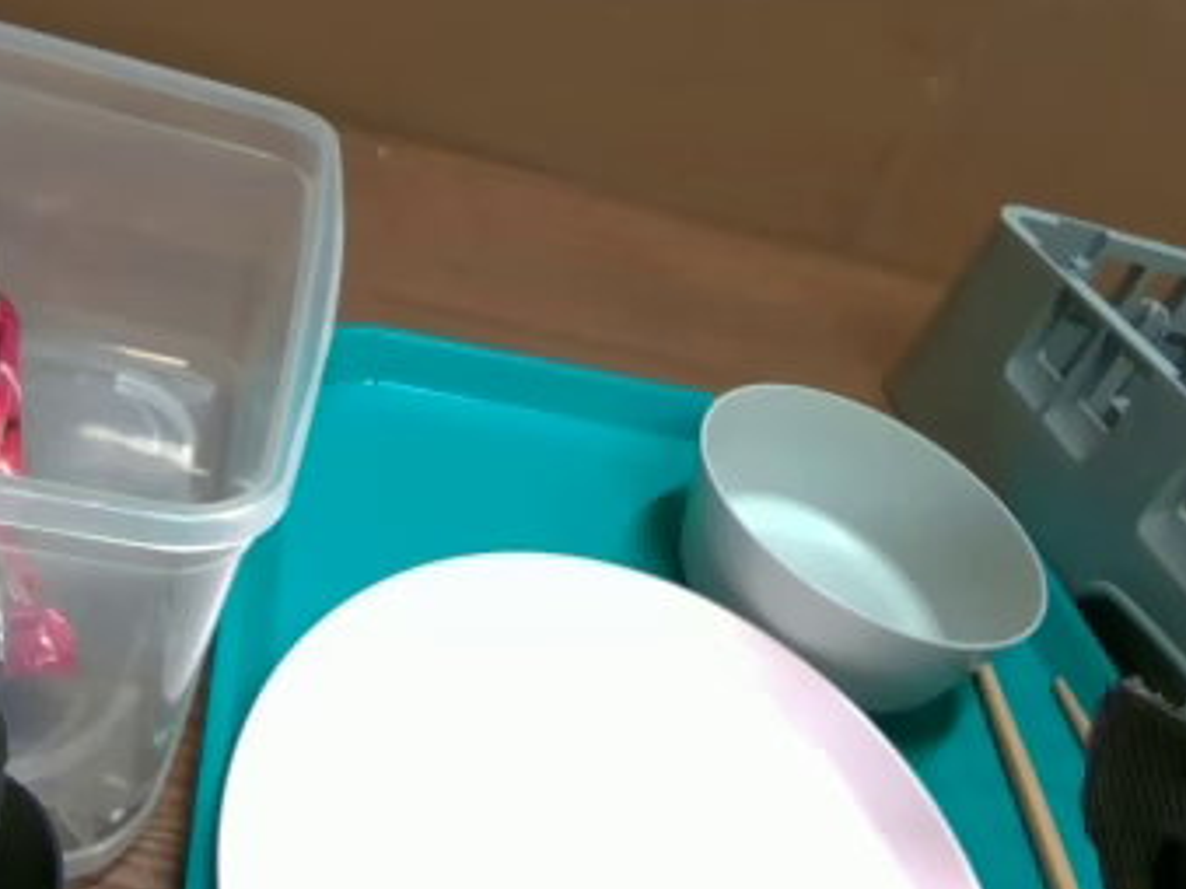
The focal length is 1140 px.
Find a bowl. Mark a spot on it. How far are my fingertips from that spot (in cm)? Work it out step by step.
Where the fingertips would meet: pixel (537, 721), depth ≈ 9.5 cm
Bowl: pixel (851, 540), depth ≈ 41.2 cm
Forward = object depth - fingertip depth = 41.2 - 9.5 = 31.7 cm
Right of the fingertips ≈ 11.0 cm
Down from the fingertips ≈ 4.7 cm
Straight-line distance = √(forward² + right² + down²) = √(31.7² + 11.0² + 4.7²) = 33.9 cm
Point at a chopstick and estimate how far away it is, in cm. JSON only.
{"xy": [1061, 887], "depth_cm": 31.4}
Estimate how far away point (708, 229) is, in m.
0.642
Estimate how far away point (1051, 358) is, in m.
0.462
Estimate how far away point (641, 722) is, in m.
0.308
